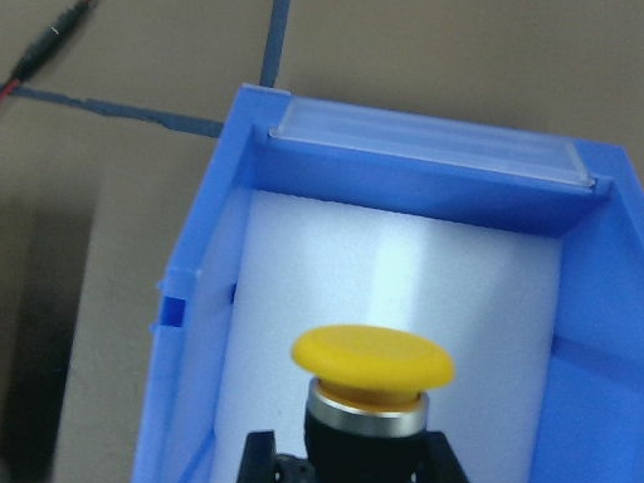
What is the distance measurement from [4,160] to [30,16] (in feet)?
0.29

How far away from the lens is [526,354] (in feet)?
1.05

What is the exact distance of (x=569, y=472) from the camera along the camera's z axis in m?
0.28

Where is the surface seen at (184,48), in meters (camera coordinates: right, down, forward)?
(-0.083, -0.116, 0.352)

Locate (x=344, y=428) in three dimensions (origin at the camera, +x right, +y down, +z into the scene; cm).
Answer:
(0.5, 4.4, 13.8)

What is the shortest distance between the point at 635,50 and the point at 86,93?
0.33m

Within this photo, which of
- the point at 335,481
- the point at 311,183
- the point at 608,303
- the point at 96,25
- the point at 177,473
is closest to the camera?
the point at 335,481

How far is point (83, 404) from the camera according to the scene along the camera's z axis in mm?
344

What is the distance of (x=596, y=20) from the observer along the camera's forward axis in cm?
35.7

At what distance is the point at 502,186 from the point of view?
0.950 ft

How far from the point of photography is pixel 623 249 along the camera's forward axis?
0.27m

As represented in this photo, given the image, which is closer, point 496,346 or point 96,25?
point 496,346

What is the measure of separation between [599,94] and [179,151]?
25.3cm

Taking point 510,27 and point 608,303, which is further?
point 510,27

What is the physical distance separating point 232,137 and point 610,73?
0.773ft

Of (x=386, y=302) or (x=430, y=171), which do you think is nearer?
(x=430, y=171)

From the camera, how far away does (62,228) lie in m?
0.35

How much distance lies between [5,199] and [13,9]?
115 millimetres

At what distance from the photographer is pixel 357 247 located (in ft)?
1.05

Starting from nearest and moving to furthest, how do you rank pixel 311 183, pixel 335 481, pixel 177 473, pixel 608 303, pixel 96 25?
pixel 335 481 → pixel 177 473 → pixel 608 303 → pixel 311 183 → pixel 96 25

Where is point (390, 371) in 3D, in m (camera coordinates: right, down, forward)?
(0.017, 0.031, 0.141)

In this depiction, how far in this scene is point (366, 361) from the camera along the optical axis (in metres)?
0.14

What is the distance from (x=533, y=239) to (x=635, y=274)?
7.1 cm
